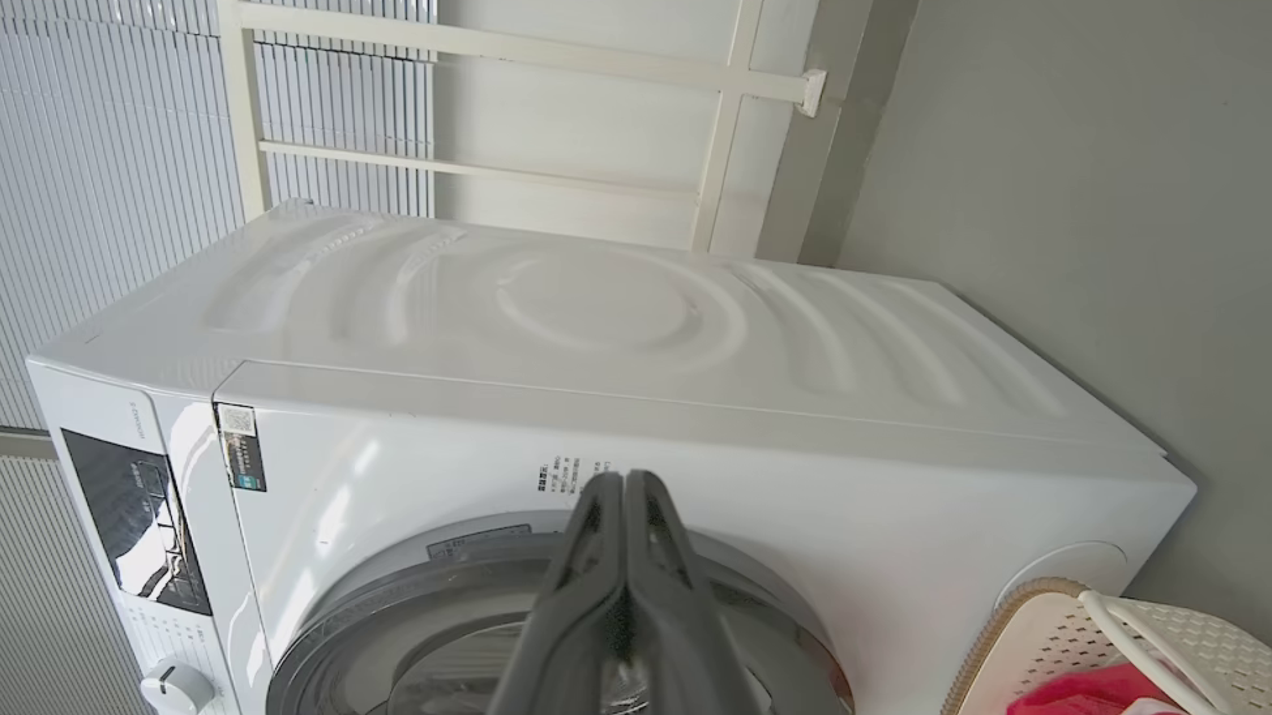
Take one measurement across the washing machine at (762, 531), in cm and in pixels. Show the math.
Real span: about 76.7 cm
Edge pixels: (86, 531), (1165, 531)
Span in pixels = 1165 - 86 = 1079 px
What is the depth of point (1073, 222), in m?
0.658
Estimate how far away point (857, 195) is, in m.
1.173
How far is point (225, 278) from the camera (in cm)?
52.1
